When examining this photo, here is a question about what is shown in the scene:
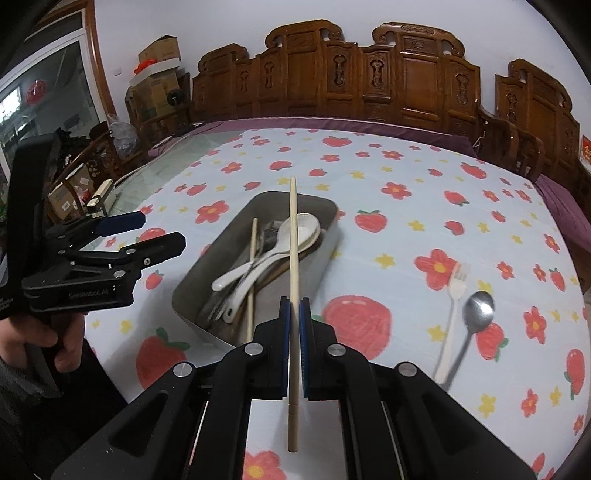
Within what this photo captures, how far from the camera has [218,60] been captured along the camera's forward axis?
1245 millimetres

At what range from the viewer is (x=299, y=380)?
109mm

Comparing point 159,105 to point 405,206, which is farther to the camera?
point 159,105

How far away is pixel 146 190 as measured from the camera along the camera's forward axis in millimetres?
552

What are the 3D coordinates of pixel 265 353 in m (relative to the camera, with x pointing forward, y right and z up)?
(0.076, -0.011, -0.038)

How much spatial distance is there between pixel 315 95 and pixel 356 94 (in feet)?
0.843

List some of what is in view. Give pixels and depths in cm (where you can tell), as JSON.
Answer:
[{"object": "steel spoon", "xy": [478, 305], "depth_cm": 18.6}, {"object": "metal tray", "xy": [192, 292], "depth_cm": 23.4}, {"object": "thin wooden chopstick", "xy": [293, 244], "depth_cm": 15.7}, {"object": "window", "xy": [48, 92]}]

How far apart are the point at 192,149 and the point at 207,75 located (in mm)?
1268

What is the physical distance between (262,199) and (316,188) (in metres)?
0.130

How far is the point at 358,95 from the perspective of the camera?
103.1cm

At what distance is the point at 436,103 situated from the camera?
0.839 meters

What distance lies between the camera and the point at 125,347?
0.220 m

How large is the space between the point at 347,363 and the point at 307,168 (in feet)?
1.488

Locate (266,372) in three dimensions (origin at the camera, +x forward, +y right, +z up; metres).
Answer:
(0.071, -0.010, -0.043)

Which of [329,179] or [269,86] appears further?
[269,86]

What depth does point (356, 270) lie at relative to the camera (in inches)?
10.62

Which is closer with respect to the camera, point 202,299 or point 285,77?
point 202,299

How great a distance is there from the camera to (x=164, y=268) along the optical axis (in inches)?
12.34
